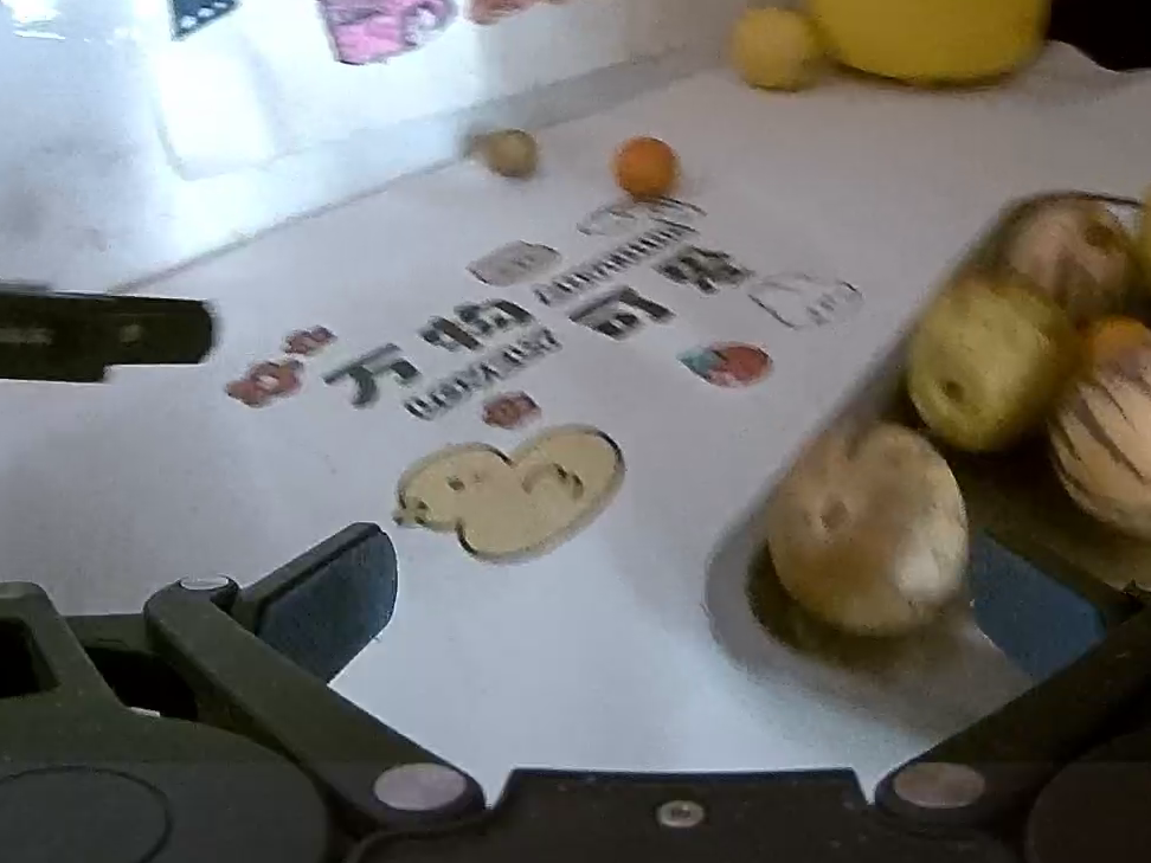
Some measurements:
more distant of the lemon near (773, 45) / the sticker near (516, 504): the lemon
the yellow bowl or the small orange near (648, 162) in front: the small orange
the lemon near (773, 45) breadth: 2.4 in
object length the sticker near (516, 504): 2.8 in
